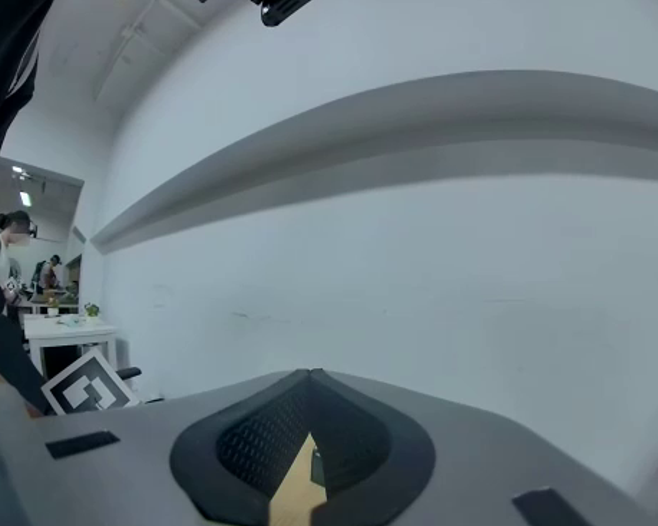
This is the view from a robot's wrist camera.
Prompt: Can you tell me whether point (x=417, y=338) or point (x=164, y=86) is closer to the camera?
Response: point (x=417, y=338)

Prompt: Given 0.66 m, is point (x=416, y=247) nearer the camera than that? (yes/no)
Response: Yes.

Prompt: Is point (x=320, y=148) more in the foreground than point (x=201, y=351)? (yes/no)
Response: Yes.

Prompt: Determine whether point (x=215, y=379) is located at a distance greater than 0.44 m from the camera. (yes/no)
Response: Yes.

